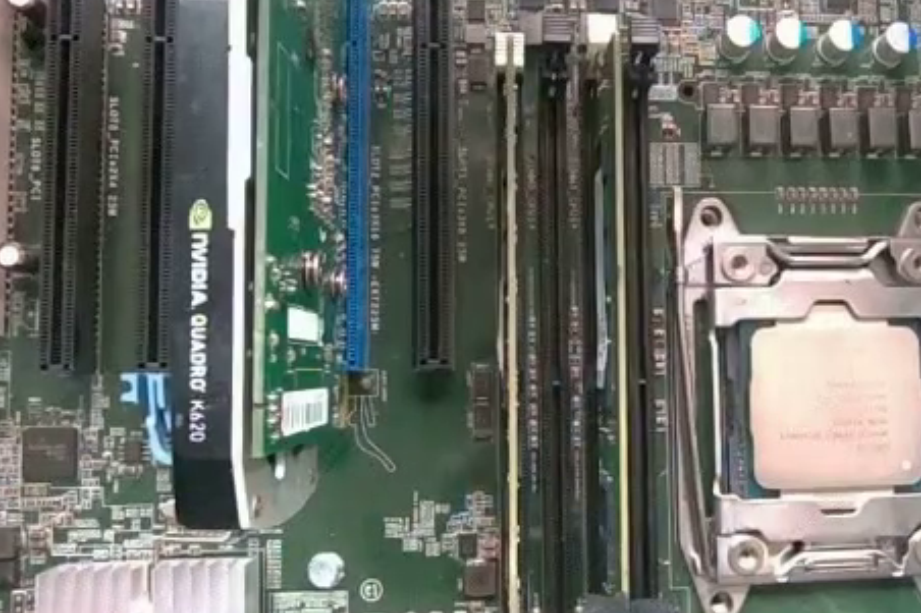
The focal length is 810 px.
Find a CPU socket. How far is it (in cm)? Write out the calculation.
Location: (834, 406)
Edge pixels: (819, 238), (834, 580)
Size in pixels = √((834 − 819)² + (580 − 238)²) = 342 px
Physical size ≈ 8.3 cm
Depth = focal length × physical size / size in pixels = 810 × 8.3 / 342 = 19.7 cm
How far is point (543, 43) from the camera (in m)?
0.189
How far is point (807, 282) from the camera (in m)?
0.197
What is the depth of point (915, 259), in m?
0.201
